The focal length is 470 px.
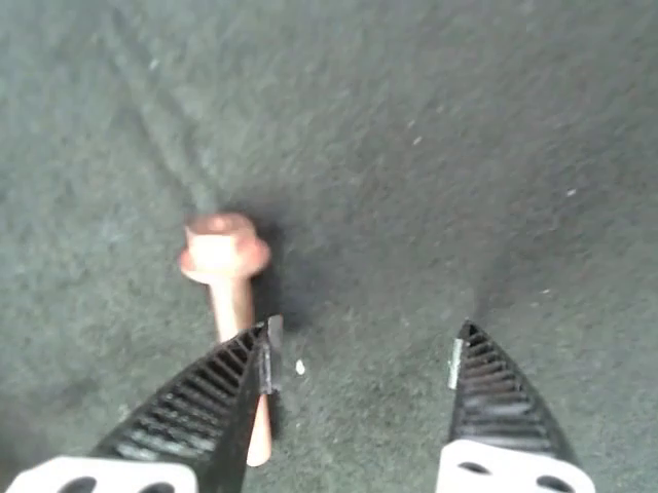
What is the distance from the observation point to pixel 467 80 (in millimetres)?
106

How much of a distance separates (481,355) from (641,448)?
9.9cm

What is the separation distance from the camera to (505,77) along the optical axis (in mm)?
106

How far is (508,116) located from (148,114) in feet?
0.274

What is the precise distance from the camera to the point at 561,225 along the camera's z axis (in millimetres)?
122

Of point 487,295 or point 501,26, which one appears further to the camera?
point 487,295

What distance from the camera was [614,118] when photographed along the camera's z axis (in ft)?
0.362

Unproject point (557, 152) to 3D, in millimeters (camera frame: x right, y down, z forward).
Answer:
(57, -21, 113)

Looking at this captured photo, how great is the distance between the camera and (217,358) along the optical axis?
101 mm

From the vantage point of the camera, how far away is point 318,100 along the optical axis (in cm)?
10.7

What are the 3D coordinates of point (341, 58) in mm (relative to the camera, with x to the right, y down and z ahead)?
(5, -40, 103)

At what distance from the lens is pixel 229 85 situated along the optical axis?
4.14 inches

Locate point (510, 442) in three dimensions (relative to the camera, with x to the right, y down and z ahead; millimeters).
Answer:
(34, 36, 84)

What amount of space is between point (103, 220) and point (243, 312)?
0.138 ft

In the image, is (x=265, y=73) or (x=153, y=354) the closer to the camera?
(x=265, y=73)

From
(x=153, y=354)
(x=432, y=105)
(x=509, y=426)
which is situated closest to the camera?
(x=509, y=426)

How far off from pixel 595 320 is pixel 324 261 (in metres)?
0.081

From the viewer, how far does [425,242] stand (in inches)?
4.81

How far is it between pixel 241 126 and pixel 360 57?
0.031 metres

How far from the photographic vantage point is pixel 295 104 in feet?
0.351

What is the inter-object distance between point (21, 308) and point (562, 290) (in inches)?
5.85

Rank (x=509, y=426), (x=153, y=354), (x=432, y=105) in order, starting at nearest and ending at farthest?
(x=509, y=426), (x=432, y=105), (x=153, y=354)

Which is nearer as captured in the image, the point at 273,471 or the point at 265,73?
the point at 265,73
